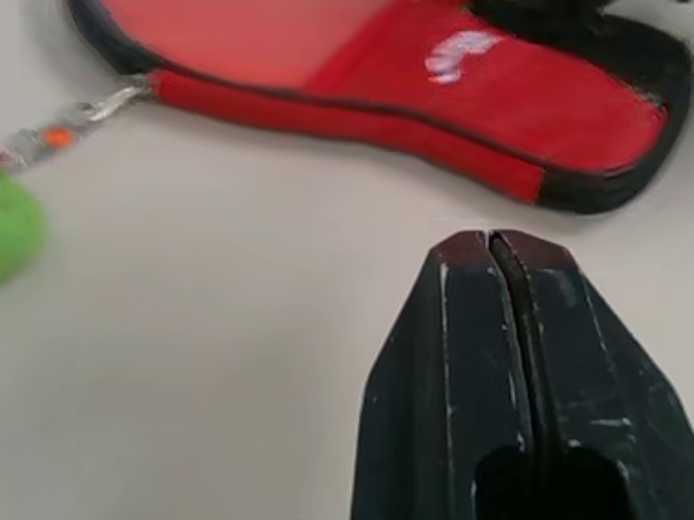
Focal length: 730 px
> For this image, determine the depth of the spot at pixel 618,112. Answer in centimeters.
26.0 cm.
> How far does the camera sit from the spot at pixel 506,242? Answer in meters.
0.084 m.
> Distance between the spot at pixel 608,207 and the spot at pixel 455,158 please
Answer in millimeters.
56 mm.
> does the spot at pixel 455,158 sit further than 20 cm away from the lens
Yes.
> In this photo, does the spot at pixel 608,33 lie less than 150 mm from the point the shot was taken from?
No.
